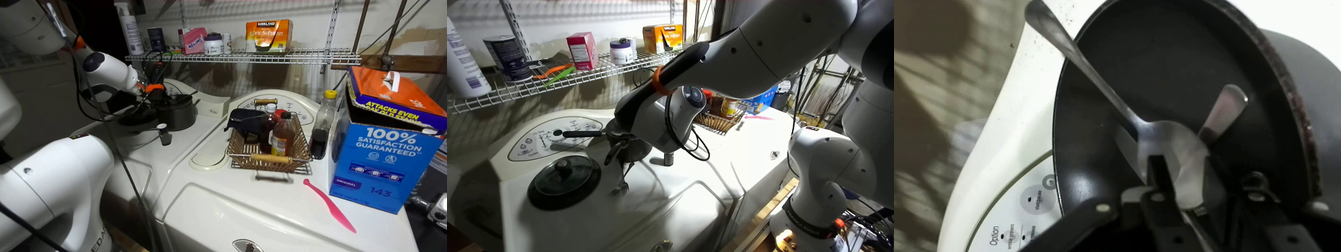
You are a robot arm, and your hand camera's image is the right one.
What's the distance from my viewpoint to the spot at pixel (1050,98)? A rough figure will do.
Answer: Close to 39 centimeters.
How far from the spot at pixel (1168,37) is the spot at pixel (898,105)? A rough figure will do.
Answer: Best guess: 52 centimeters.
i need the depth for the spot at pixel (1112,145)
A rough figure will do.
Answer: Estimated at 27 centimeters.
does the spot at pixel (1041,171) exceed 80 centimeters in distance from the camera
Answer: no
